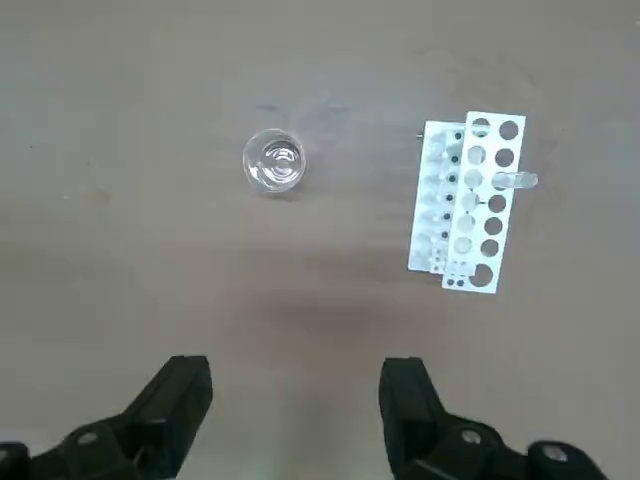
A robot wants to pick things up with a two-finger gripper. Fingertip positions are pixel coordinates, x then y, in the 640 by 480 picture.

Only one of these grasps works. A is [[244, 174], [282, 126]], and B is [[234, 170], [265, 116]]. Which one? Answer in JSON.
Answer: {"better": "A", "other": "slips"}

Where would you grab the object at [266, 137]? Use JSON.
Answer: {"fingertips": [[254, 180], [302, 141]]}

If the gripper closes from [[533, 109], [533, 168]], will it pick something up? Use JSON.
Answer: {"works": false, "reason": "finger_hits_object"}

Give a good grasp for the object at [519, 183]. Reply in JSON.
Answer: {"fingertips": [[511, 158], [520, 201]]}

